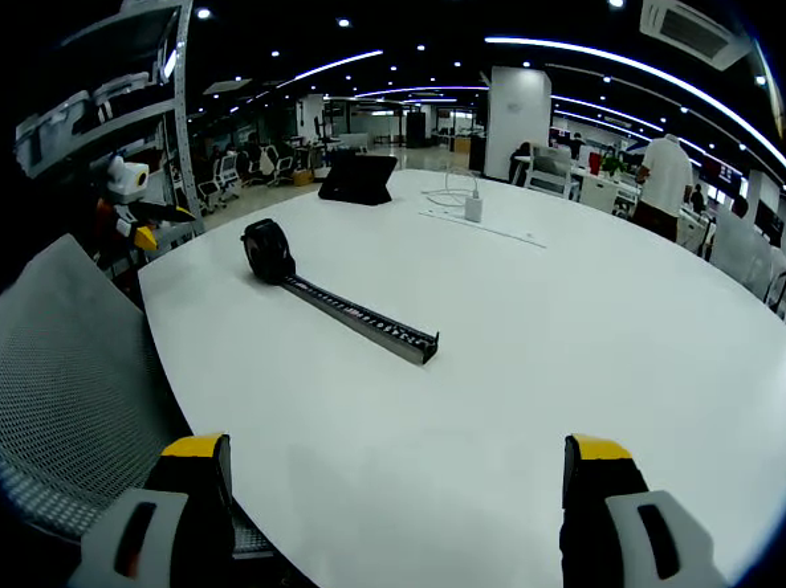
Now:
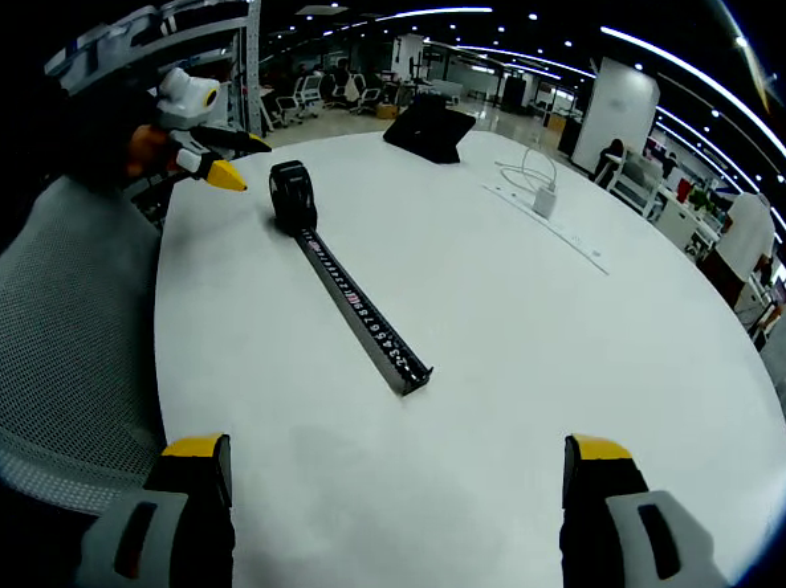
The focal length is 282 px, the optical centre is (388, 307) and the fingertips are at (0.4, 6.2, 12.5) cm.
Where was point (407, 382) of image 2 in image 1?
[424, 352]
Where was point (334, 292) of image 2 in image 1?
[332, 312]
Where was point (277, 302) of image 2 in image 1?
[286, 332]
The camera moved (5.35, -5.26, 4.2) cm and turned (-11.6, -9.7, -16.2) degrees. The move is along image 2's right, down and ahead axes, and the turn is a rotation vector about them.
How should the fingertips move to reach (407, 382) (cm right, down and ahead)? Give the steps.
In image 1: (424, 352)
Lens distortion: small
Corrected for the turn = (424, 352) rotated by (11.6, 9.7, 16.2) degrees = (466, 311)
Shift in y = 311 - 382 = -71 px
Pixels from centre = 311 - 307 = 4 px
Depth = (focal length * move down - pixels from centre * move ahead) / shift = (282 * (-5.26) - 4 * 4.2) / (-71) = (-1483.32 - 16.8) / (-71) = -1500.12 / (-71) = 21.1 cm
Right of the camera = (x - centre x) * depth / focal length = (407 - 388) * 21.1 / 282 = 1.4 cm
Down from the camera = (y - centre y) * depth / focal length = (382 - 307) * 21.1 / 282 = 5.6 cm
From the fingertips = (right, down, depth) - fingertips = (1.4, 5.6, 21.1) - (0.4, 6.2, 12.5) = (1.0, -0.6, 8.6) cm
Between the fingers? no
